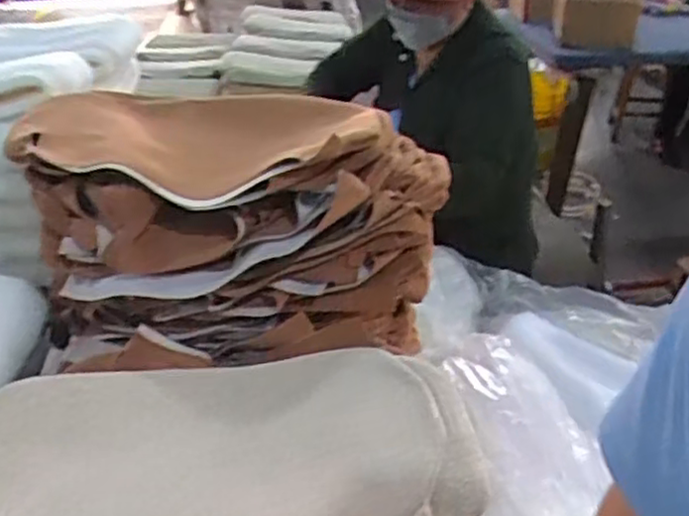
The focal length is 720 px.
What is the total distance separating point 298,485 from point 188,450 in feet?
0.390

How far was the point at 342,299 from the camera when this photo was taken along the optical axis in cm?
84.3

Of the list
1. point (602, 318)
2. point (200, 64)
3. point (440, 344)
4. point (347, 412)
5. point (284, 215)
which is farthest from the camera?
point (200, 64)

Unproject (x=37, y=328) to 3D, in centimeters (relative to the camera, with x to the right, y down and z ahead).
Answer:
(-37.9, 8.7, 87.8)

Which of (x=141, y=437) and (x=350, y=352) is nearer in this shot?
(x=141, y=437)

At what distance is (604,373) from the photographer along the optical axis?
1293 millimetres

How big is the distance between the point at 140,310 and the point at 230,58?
200.1 cm

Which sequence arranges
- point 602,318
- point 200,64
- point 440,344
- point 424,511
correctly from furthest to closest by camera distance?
1. point 200,64
2. point 602,318
3. point 440,344
4. point 424,511

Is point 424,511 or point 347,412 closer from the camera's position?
point 424,511

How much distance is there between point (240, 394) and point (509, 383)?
1.171 feet

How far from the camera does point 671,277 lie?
2.345 metres

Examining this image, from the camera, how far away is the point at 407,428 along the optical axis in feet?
2.325

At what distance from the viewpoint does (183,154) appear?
870mm

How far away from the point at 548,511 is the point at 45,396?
56.4 centimetres

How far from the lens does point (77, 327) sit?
2.865 feet

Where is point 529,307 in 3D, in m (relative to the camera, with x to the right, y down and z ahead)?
(0.375, 0.099, 1.468)

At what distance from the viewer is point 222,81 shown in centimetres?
258.2

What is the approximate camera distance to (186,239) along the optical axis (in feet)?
2.678

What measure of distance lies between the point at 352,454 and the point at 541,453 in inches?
11.22

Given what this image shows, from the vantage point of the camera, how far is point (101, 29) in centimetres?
130.8

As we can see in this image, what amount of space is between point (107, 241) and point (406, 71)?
0.833m

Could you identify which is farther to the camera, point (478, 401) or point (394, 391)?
point (478, 401)

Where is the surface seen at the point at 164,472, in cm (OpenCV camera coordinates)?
(-17.0, 20.2, 67.3)
